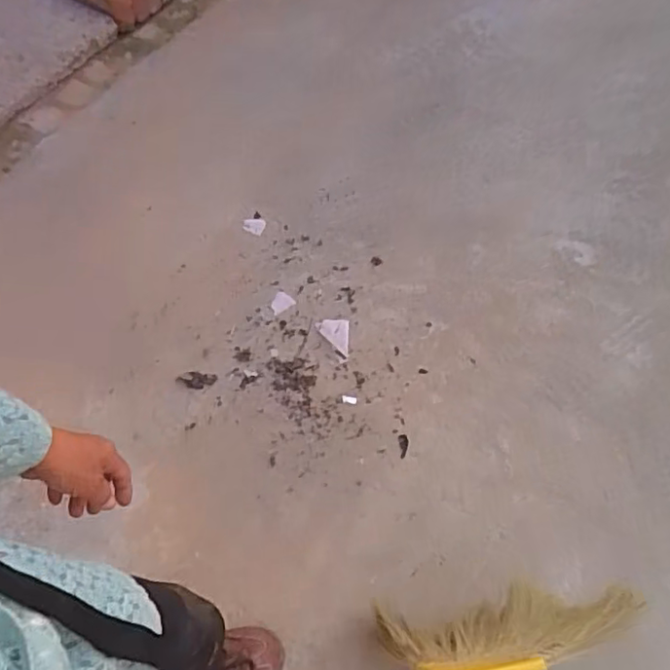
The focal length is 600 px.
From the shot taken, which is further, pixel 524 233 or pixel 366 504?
pixel 524 233

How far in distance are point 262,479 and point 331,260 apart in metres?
0.548

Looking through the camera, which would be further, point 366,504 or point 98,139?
point 98,139

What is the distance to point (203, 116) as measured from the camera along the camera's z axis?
64.94 inches

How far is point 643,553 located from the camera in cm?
112.1

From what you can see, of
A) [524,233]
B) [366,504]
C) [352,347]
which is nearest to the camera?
[366,504]

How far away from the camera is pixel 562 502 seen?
3.886 ft

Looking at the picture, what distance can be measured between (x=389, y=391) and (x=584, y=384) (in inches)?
16.87

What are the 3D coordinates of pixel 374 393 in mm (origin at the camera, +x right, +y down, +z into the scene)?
(84, 126, 1286)

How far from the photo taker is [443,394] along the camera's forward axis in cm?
129.1

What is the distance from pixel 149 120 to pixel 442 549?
132.2cm

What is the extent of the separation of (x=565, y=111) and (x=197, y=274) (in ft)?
3.802

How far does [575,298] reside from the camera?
4.680 ft

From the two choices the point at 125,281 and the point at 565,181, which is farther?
the point at 565,181

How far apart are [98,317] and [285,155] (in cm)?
63.3

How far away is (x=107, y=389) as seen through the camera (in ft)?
4.129

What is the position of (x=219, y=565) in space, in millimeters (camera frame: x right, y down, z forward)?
(-213, 425, 1112)

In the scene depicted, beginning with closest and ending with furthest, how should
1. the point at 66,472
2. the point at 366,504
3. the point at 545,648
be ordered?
the point at 66,472 < the point at 545,648 < the point at 366,504

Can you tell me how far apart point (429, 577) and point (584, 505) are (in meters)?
0.345

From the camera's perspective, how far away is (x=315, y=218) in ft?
4.944

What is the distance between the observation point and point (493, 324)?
1.374 meters

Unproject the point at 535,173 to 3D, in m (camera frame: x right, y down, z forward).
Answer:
(0.535, -0.431, 1.613)

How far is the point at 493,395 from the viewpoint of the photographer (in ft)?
4.238
